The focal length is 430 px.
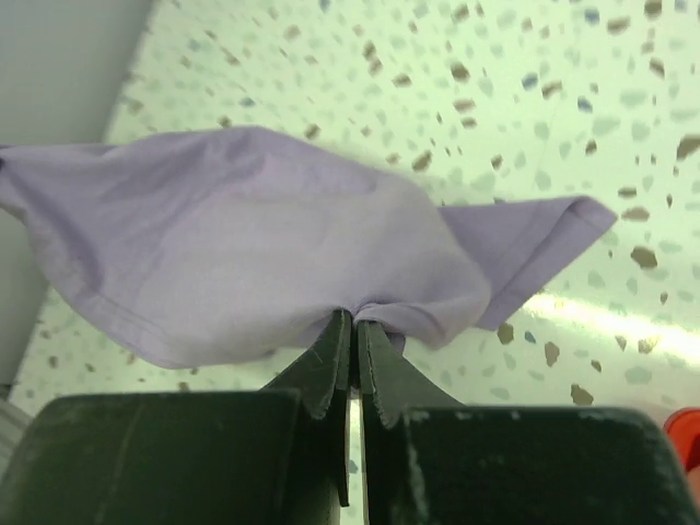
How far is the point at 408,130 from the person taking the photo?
0.46 metres

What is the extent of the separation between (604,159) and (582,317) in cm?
14.4

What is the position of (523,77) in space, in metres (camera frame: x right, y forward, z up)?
(0.162, 0.420, 0.189)

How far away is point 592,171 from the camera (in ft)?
1.26

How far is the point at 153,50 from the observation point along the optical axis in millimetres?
625

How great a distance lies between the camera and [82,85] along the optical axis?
1.994 feet

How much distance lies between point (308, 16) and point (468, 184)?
306 mm

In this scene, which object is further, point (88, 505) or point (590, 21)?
point (590, 21)

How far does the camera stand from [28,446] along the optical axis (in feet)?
0.11

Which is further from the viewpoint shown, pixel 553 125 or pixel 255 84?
pixel 255 84

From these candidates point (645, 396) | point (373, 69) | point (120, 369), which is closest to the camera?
point (645, 396)

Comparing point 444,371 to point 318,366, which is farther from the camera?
point 444,371

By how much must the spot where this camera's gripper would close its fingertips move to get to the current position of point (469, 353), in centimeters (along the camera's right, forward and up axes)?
(10.3, 24.4, -5.9)

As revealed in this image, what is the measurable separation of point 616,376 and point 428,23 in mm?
401

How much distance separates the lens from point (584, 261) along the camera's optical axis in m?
0.37

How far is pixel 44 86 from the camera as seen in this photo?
22.34 inches

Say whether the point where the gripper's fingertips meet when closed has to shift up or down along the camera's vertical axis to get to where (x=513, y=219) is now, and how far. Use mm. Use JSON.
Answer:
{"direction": "up", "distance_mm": 63}

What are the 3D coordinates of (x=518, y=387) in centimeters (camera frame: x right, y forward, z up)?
(14.0, 37.4, -10.3)

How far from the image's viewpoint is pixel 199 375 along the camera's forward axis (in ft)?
1.62

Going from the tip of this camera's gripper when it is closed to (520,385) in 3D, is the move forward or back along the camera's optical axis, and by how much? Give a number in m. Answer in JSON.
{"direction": "forward", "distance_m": 0.224}

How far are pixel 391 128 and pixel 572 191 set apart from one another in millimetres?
194

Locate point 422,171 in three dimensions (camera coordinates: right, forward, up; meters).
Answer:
(0.066, 0.441, 0.101)

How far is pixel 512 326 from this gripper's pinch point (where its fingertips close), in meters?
0.28

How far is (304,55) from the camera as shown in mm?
523

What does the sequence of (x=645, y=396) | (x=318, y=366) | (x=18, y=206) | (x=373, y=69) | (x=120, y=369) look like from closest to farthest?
(x=318, y=366)
(x=18, y=206)
(x=645, y=396)
(x=373, y=69)
(x=120, y=369)

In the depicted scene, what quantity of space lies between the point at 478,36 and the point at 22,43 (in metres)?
0.56
